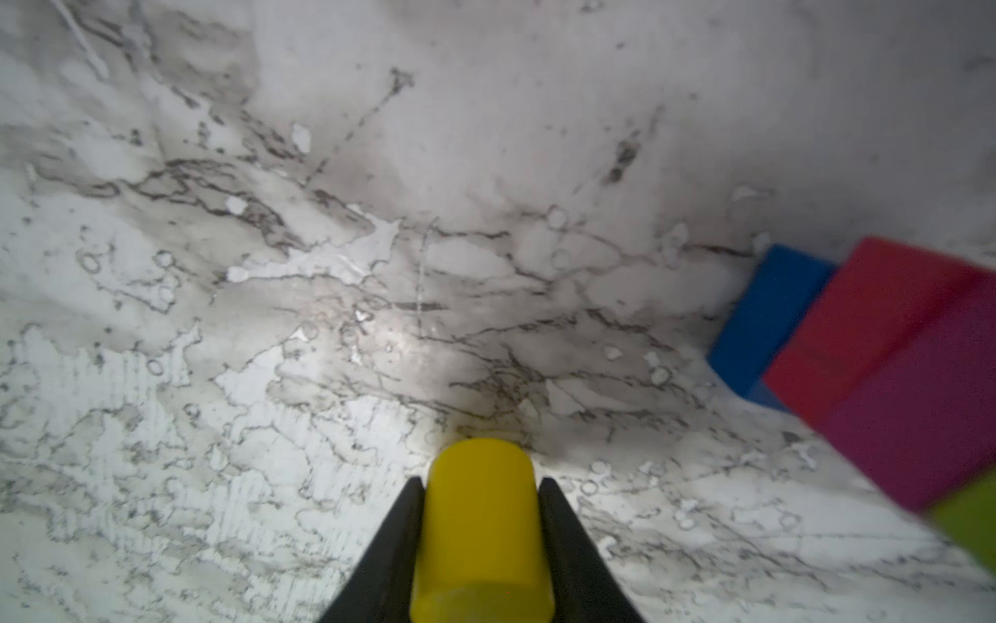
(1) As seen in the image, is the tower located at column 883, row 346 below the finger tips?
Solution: no
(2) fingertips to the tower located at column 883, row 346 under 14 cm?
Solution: yes
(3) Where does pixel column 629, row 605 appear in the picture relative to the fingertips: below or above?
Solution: below
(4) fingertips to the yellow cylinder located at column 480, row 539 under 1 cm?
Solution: no
